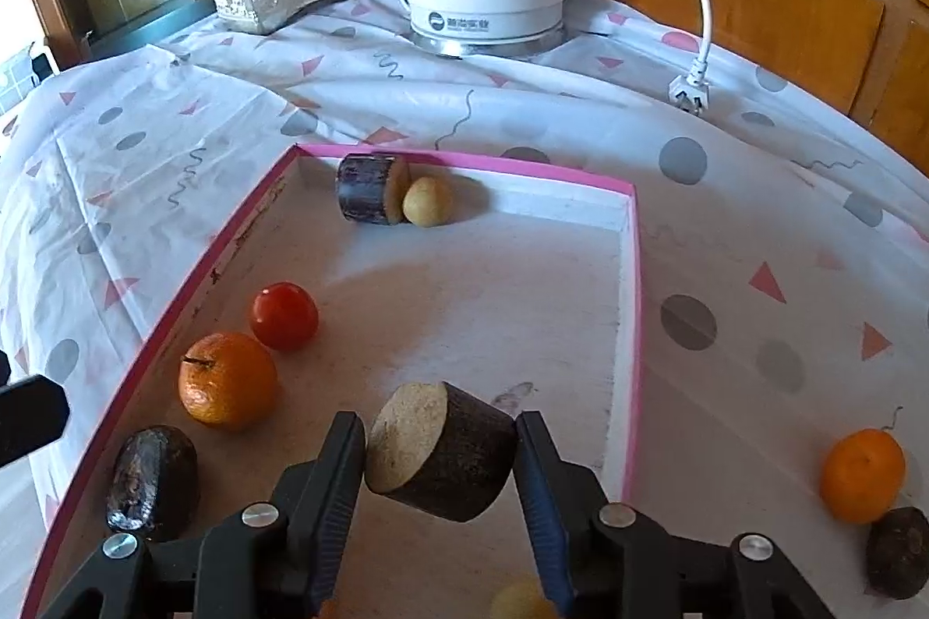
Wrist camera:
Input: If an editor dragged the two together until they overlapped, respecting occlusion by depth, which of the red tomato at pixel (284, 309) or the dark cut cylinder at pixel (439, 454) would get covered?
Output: the red tomato
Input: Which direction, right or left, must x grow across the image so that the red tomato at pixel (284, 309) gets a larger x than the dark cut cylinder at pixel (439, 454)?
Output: left
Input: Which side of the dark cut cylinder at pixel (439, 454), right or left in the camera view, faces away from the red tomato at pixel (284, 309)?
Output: right
